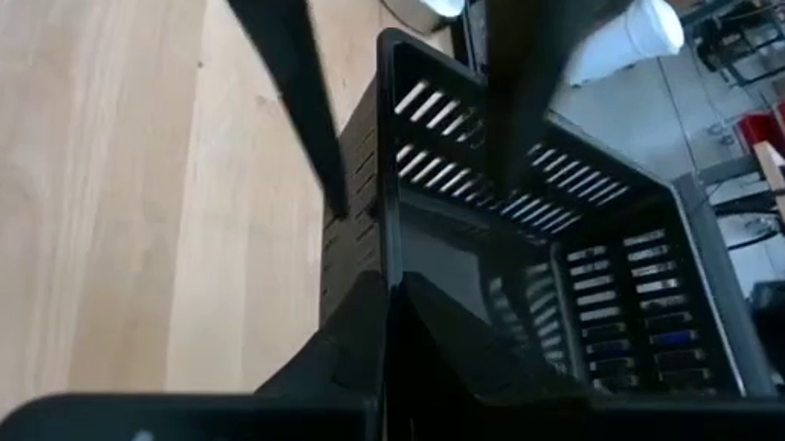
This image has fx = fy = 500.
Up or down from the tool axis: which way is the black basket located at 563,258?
down
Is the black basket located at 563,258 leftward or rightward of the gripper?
right
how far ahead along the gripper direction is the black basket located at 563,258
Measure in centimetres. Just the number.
12.2
